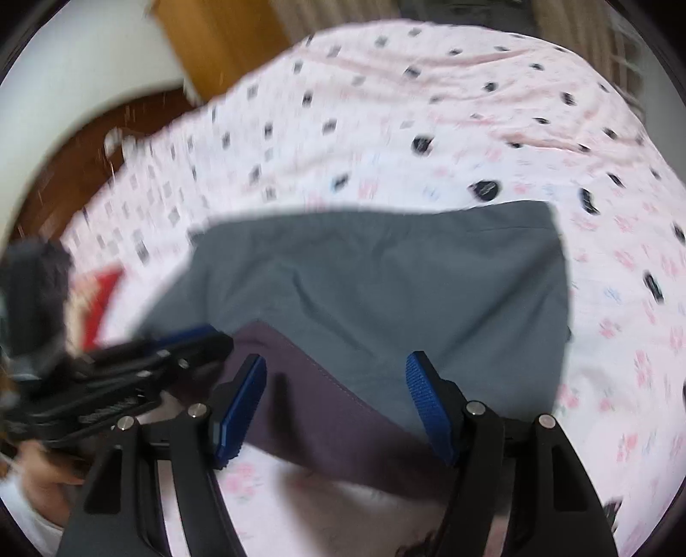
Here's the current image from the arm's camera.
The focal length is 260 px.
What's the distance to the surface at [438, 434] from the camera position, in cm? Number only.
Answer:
7
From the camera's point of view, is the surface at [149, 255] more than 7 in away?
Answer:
yes
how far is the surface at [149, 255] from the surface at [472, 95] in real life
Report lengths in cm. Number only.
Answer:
70
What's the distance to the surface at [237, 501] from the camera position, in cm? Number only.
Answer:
12
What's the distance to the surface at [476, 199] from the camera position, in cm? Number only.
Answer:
21
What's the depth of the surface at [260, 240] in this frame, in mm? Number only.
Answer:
207
